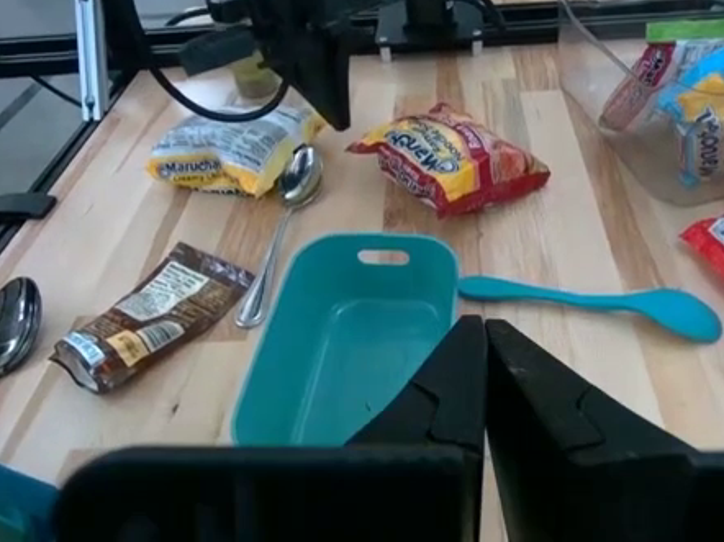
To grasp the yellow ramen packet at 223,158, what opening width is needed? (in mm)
62 millimetres.

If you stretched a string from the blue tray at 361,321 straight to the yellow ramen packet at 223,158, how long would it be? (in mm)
197 millimetres.

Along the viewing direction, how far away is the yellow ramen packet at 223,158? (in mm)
446 millimetres.

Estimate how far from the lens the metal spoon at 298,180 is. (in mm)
453 millimetres.

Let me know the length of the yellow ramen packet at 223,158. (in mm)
135 millimetres.

